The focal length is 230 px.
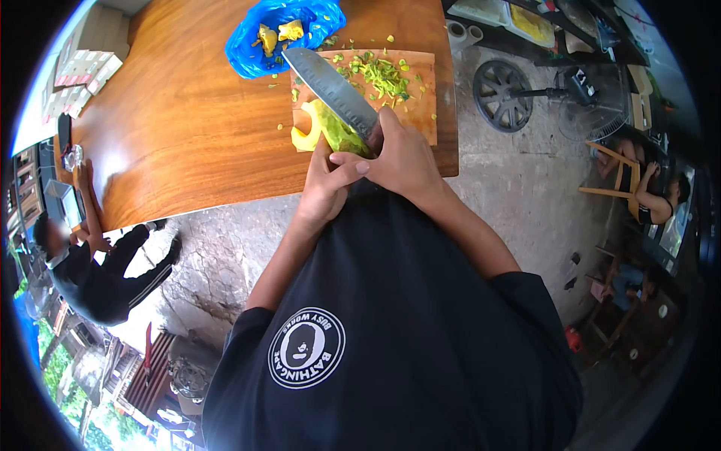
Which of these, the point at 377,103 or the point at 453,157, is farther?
the point at 453,157

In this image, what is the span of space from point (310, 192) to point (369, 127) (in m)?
0.11

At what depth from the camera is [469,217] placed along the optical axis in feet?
1.02

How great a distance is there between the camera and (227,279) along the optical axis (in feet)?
5.59

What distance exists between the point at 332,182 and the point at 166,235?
2.11 metres

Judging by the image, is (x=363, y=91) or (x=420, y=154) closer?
(x=420, y=154)

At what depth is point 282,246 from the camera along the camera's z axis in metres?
0.32

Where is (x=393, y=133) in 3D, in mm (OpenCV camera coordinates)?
(41, -111, 267)

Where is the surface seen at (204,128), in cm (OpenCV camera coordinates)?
(-44.6, -27.2, 51.1)

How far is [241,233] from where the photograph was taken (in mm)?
1543

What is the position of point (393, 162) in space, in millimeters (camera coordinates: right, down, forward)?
(41, -75, 276)

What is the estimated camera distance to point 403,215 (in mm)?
305

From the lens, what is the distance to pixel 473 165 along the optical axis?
137.0 cm

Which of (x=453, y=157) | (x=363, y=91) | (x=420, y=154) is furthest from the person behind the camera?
(x=453, y=157)

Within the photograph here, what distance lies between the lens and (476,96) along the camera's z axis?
117.4cm

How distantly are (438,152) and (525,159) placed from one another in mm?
1315

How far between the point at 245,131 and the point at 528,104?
5.849 feet

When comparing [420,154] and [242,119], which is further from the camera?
[242,119]

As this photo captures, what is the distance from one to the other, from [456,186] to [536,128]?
2.863 ft

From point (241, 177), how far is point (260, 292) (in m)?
0.39

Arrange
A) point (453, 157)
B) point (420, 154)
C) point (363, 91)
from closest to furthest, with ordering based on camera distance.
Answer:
point (420, 154)
point (363, 91)
point (453, 157)

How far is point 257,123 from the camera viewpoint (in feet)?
1.72

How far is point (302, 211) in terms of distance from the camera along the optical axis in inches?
11.61
